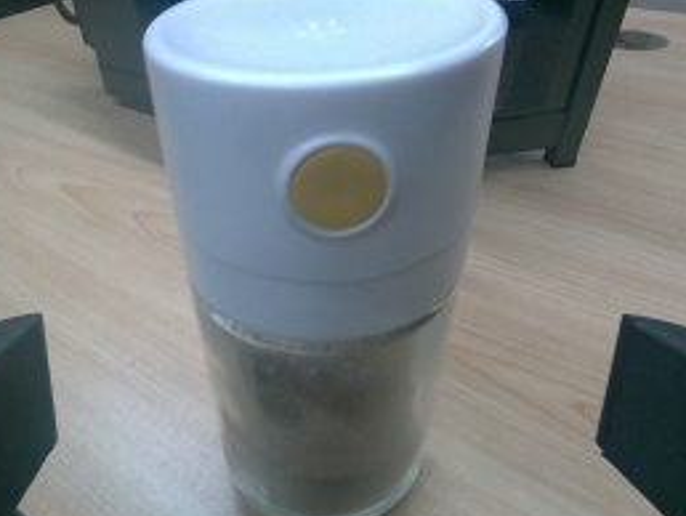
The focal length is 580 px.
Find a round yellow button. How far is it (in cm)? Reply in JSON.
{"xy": [341, 187], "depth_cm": 8.3}
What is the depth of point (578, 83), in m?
0.27
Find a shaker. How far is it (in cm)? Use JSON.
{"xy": [328, 243], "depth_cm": 9.0}
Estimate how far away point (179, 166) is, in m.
0.09
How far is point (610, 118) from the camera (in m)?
0.34
